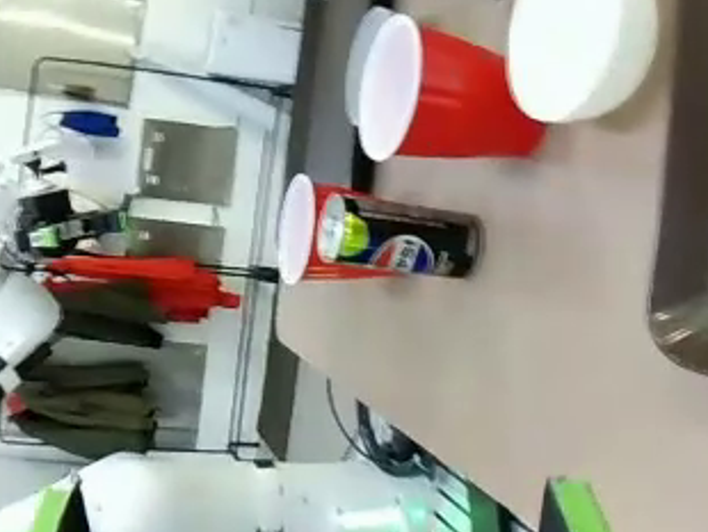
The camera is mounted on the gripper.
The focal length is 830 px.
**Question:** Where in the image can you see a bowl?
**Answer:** (578, 23)

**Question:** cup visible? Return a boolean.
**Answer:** True

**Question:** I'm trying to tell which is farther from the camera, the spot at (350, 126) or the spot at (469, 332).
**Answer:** The spot at (350, 126).

